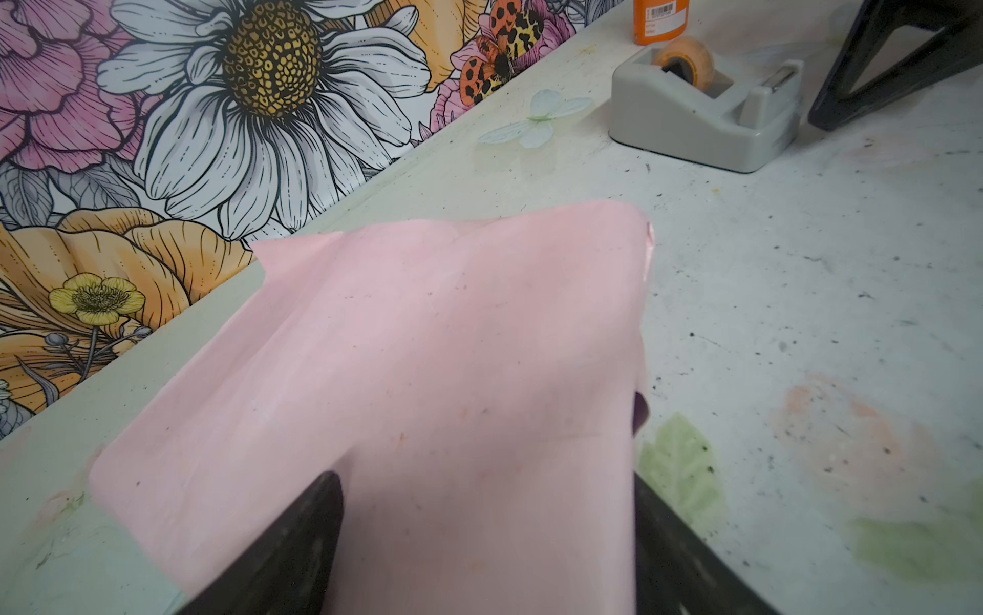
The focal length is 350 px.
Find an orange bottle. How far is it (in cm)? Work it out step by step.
Position in the image: (657, 22)
Edge pixels: (634, 22), (687, 22)
Span in the image = 687 − 634 = 53 px
Actual span ≈ 5.3 cm
Distance = focal length × actual span ÷ span in the image = 350 × 5.3 ÷ 53 = 35.0 cm
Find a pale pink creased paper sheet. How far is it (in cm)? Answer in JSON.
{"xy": [428, 360], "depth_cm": 11.4}
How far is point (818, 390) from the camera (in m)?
0.142
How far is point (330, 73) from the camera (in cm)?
37.4
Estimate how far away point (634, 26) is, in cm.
38.0
